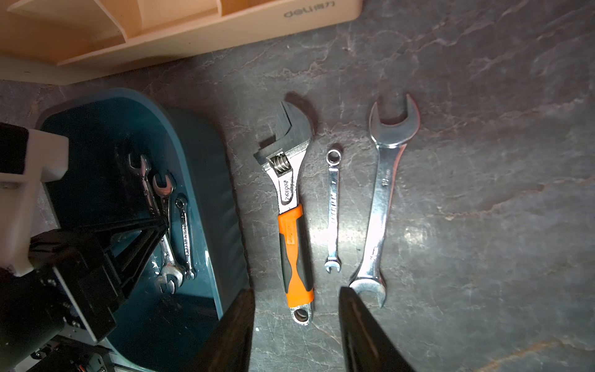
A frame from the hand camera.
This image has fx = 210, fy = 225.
> I need the actual distance from pixel <377, 86> to pixel <301, 195>, not the on-screen one. In centimetres, please. No need to be exact. Say it as you would aloud.
ten centimetres
> I need the actual distance from pixel <148, 78> to pixel <424, 242>, not the on-screen one. In centimetres, please. No need to be exact. Say it as you would aloud.
thirty centimetres
> I need the actual distance from pixel <68, 112> to pixel <372, 193>, not the on-screen one. In centimetres, please. No need to be exact. Say it as you would aloud.
twenty-six centimetres
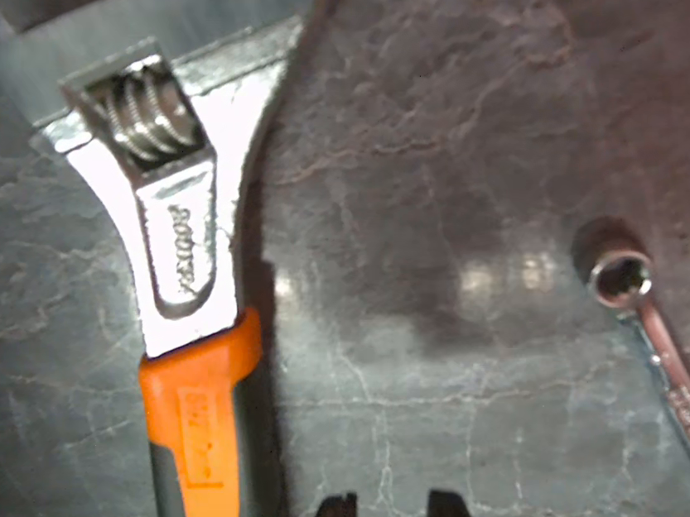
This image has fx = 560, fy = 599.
> I need the actual distance from pixel <177, 494> to pixel <670, 274>, not the on-screen one. In centimetres, please. No need to be exact. Say it as you would aloud.
eleven centimetres
> I need the actual distance from pixel <272, 42> to pixel <473, 4>, not the on-screen one. In centimetres, please. No need to be exact. Say it as you would aloud.
three centimetres
> I need the actual distance from pixel <132, 116> to pixel <202, 15>, not the on-screen one. In centimetres, please. No need to be exact. Say it as you would aloud.
two centimetres
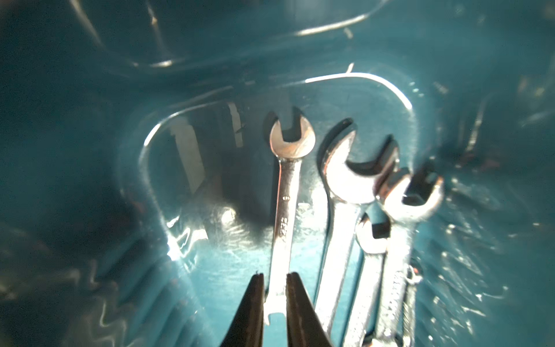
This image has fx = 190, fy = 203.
> I need the actual distance from pixel <341, 237> to pixel <274, 305>, not the on-screen one. In centimetres, please. No need to be exact. Say it as you would aloud.
six centimetres
> I need the actual distance from pixel <434, 289> to pixel <192, 133>, not the on-screen one. In centimetres, please. No need to be exact. Say it as you would aloud.
fifteen centimetres
> I need the actual distance from pixel <153, 148> to pixel <416, 258>, not the on-screen one. In centimetres, please. No need to be exact. Say it as you would aloud.
fifteen centimetres
